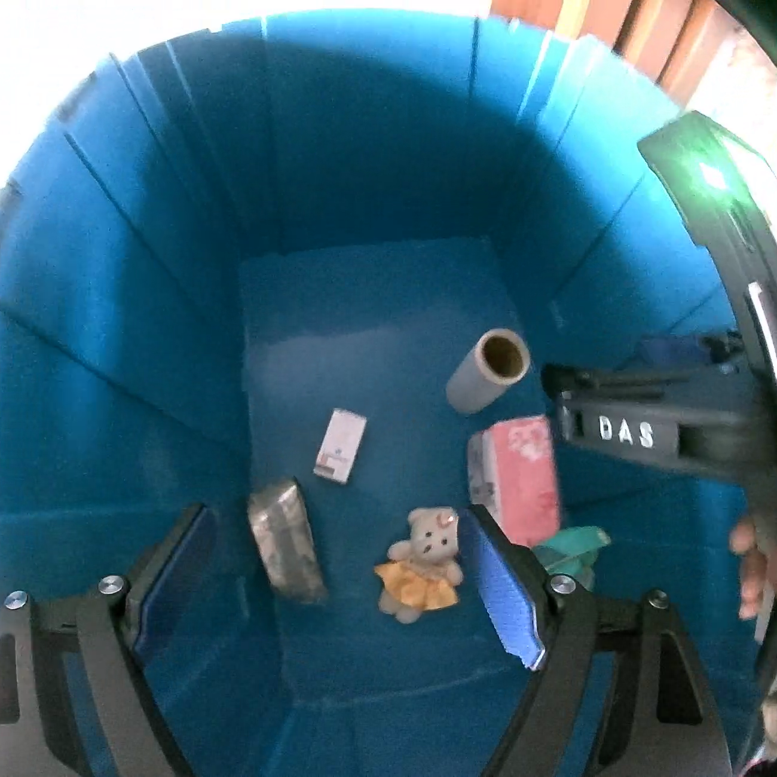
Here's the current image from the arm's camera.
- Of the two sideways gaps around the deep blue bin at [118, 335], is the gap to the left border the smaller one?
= yes
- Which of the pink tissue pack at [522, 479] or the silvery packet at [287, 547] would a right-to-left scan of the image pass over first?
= the pink tissue pack
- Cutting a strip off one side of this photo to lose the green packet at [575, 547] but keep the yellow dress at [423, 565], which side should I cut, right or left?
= right
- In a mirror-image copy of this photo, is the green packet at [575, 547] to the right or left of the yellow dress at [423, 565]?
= left
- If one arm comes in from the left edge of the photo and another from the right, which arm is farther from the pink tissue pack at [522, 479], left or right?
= left
